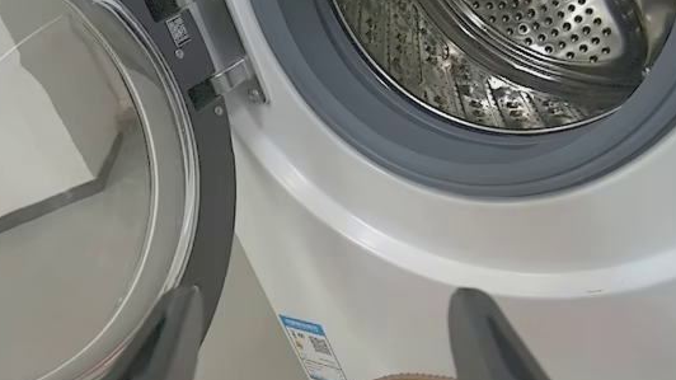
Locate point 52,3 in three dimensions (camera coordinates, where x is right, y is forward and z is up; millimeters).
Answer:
(-173, 368, 113)

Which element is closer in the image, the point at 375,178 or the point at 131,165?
the point at 131,165

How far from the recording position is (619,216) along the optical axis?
1.270 feet

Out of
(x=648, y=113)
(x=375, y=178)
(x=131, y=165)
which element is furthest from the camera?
(x=375, y=178)

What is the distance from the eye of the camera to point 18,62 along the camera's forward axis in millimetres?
354

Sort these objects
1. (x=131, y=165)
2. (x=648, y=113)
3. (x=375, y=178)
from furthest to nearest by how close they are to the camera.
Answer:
(x=375, y=178)
(x=131, y=165)
(x=648, y=113)

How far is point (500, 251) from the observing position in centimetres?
45.4

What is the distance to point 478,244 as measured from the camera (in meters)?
0.464

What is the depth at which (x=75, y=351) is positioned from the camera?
0.374m

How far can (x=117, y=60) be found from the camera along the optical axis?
0.397 meters

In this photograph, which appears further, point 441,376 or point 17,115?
point 441,376

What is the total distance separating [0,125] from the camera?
34.7cm

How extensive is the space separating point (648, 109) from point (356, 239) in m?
0.240

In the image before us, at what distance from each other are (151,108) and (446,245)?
0.240 metres

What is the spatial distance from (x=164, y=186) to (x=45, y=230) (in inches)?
3.41

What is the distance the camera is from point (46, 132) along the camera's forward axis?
36.7 cm

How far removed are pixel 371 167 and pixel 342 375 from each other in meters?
0.265

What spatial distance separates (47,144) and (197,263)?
13.2 cm

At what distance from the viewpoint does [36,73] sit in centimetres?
36.1

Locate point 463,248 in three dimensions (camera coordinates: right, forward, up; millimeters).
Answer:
(94, 472, -45)

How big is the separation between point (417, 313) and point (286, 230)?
0.134m

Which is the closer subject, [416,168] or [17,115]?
[17,115]

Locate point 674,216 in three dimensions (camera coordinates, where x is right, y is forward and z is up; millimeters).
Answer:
(192, 363, -16)
